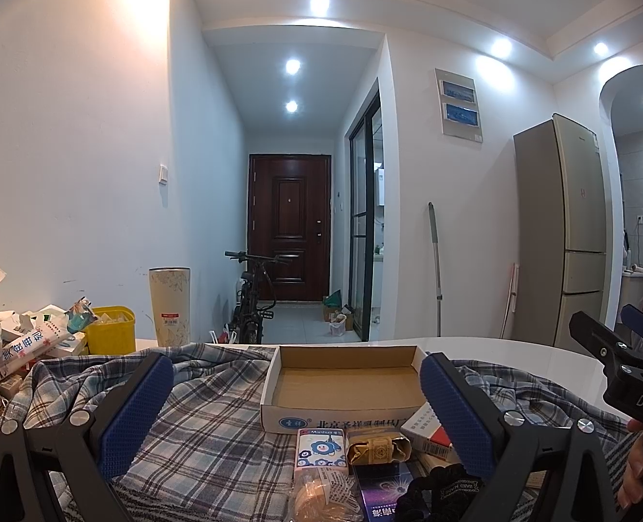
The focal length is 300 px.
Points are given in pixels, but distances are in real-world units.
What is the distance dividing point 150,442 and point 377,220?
104.80 inches

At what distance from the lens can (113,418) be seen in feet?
0.19

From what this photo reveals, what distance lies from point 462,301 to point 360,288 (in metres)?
1.32

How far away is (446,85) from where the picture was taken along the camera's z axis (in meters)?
1.62

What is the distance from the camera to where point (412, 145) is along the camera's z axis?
5.372ft

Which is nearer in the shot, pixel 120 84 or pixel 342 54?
pixel 120 84

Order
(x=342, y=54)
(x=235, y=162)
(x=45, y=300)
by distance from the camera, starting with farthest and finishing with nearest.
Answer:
(x=235, y=162), (x=342, y=54), (x=45, y=300)

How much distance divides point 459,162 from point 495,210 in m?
0.40

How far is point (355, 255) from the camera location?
319.4 centimetres

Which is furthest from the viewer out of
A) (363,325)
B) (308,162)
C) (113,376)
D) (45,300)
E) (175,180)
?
(308,162)

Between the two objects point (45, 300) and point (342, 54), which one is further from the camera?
point (342, 54)

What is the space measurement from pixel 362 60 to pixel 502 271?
1929 millimetres

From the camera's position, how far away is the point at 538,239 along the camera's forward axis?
155.3 centimetres

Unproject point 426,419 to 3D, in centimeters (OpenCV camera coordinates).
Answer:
(11.1, 16.1, 26.1)

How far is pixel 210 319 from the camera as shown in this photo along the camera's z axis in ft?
7.44

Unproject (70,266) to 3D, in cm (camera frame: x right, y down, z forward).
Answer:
(-71.7, 1.2, 62.7)

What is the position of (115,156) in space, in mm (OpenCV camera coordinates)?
(-730, -384, 829)

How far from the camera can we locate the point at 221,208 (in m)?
2.62

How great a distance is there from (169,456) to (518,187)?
2.28 metres

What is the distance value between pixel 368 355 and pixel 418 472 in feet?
0.84

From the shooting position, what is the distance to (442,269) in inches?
66.67

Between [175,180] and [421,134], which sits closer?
[175,180]

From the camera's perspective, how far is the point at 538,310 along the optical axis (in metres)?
1.52
